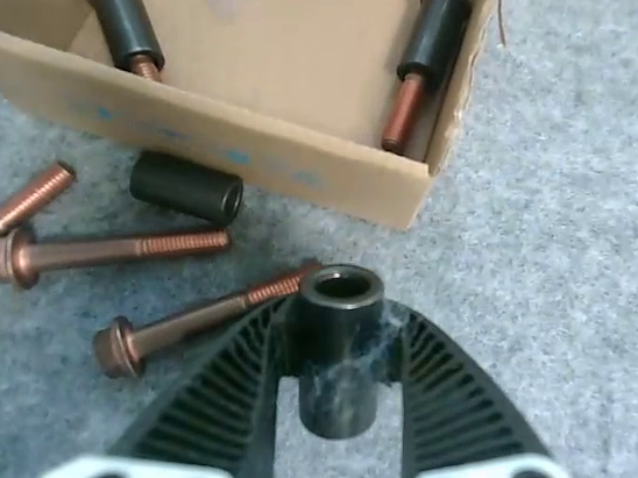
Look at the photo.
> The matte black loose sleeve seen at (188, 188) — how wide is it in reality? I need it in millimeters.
approx. 18 mm
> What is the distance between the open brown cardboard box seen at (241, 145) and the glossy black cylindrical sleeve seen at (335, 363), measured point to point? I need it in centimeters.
approx. 8.2 cm
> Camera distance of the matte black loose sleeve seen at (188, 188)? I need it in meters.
approx. 0.179 m
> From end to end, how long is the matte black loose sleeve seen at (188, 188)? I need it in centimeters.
approx. 3.8 cm
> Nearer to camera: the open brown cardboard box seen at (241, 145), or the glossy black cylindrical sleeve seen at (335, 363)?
the glossy black cylindrical sleeve
